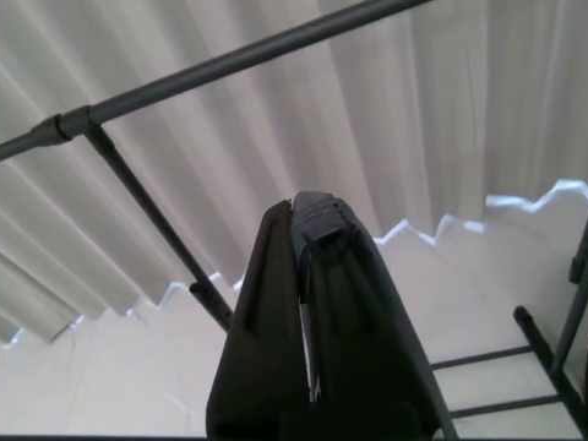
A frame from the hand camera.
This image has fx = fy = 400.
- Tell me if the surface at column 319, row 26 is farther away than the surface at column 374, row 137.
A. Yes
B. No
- B
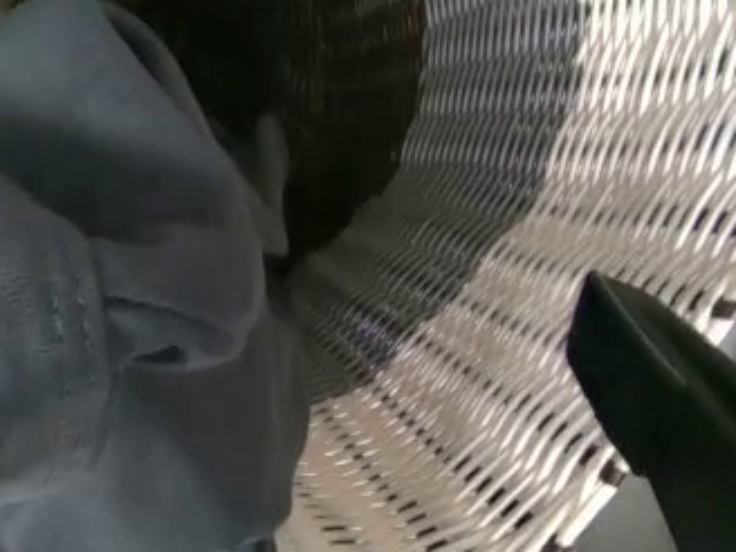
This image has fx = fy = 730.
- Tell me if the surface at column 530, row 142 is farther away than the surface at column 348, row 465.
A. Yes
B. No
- A
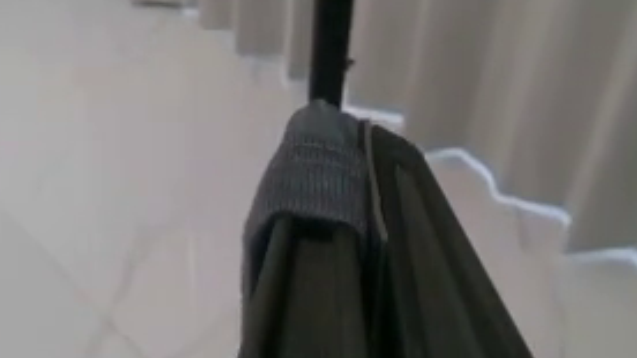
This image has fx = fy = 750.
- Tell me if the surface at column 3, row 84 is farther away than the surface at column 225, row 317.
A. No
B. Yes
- B
